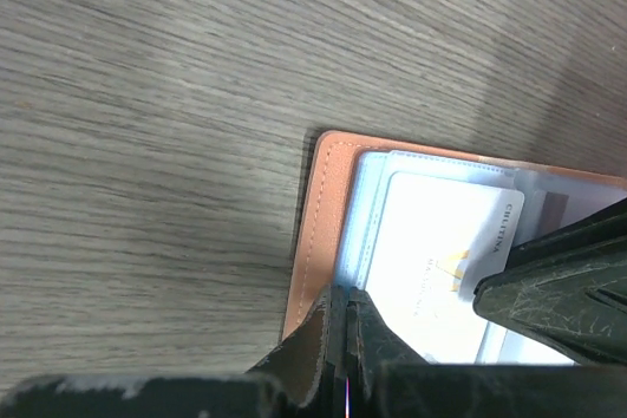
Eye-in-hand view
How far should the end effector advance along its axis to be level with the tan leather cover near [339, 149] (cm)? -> 2.8 cm.
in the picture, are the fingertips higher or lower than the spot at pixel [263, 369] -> Higher.
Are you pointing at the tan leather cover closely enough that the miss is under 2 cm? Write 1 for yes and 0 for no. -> 0
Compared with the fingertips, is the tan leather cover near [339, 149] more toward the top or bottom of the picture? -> Top.
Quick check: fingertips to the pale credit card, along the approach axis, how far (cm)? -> 2.2 cm.
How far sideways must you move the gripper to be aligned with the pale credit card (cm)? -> Right: 3.4 cm.
